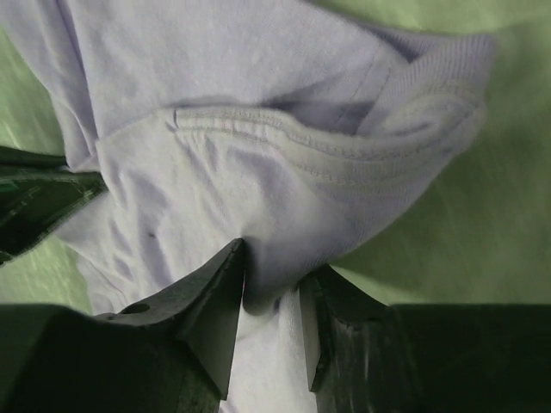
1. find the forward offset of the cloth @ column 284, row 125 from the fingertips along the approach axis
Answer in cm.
1.5
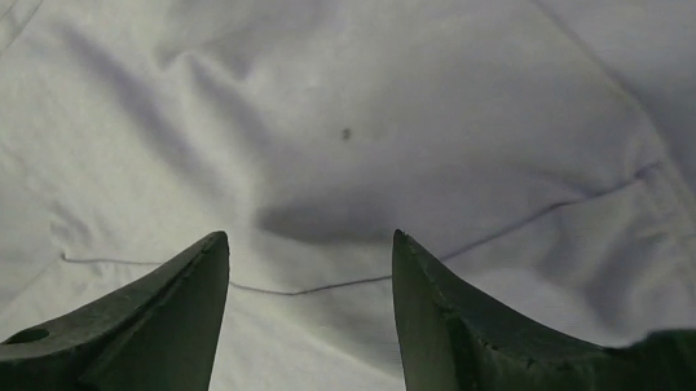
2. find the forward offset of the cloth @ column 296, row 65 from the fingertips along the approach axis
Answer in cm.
5.0
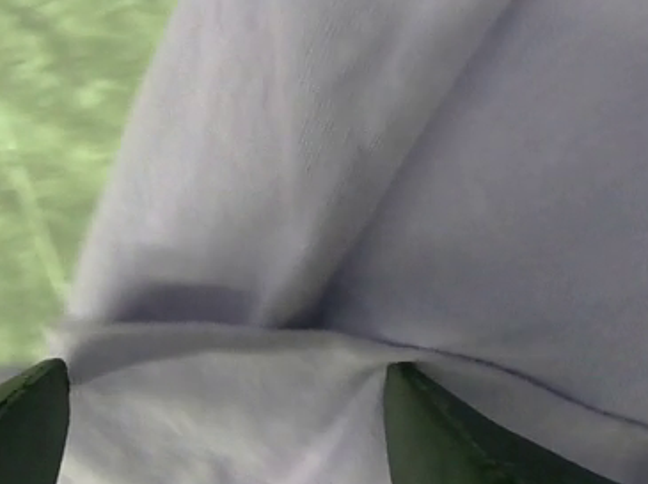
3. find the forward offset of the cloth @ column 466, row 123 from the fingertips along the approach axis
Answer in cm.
1.2
